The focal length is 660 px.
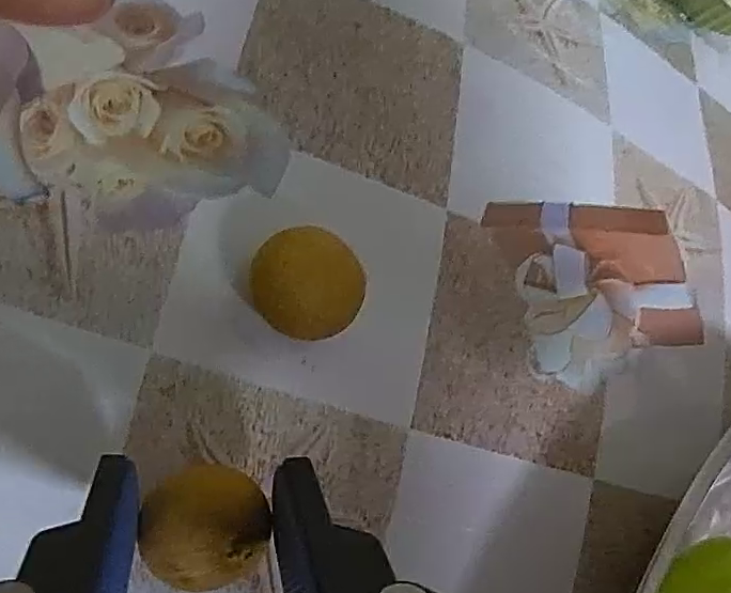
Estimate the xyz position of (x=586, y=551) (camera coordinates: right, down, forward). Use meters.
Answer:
(0.069, 0.074, 0.179)

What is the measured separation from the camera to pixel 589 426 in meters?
0.188

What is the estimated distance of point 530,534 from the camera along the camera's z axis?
171 millimetres

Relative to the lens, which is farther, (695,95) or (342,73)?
(695,95)

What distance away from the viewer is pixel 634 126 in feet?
0.772

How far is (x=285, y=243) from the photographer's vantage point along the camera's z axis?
0.464 feet

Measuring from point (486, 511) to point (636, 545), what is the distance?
6.4 cm

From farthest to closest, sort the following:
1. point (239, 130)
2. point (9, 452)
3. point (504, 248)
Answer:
point (504, 248), point (239, 130), point (9, 452)

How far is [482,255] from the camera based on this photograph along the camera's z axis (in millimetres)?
185

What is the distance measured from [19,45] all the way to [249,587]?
14.6 cm

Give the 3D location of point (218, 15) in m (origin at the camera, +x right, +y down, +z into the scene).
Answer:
(-0.038, -0.079, 0.169)

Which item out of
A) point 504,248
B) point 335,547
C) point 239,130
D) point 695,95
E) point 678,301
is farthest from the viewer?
point 695,95

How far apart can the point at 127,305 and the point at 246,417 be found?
3.7 centimetres

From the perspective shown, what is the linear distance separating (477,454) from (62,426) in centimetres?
10.4

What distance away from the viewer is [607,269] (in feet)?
0.679

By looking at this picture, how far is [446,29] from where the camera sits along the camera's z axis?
20.3cm

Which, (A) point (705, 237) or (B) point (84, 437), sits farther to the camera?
(A) point (705, 237)

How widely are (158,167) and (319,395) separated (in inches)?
2.64

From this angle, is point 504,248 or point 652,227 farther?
point 652,227

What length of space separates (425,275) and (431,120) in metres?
0.048

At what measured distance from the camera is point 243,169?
160mm

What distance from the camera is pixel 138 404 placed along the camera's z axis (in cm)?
13.6

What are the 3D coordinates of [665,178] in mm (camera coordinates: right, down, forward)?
(120, -44, 236)
